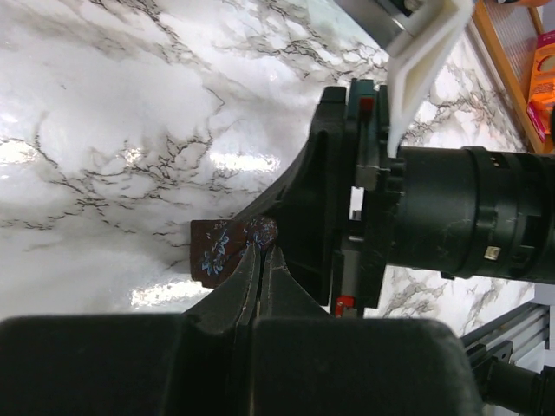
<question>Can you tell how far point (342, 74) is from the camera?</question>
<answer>30.0 cm or so.</answer>
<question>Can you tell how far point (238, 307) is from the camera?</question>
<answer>8.2 cm or so.</answer>
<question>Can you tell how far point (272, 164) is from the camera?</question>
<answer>25.5 cm or so.</answer>
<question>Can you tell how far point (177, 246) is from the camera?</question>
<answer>21.1 cm or so.</answer>
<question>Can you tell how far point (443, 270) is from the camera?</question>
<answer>14.8 cm or so.</answer>
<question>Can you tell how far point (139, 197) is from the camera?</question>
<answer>19.6 cm or so.</answer>
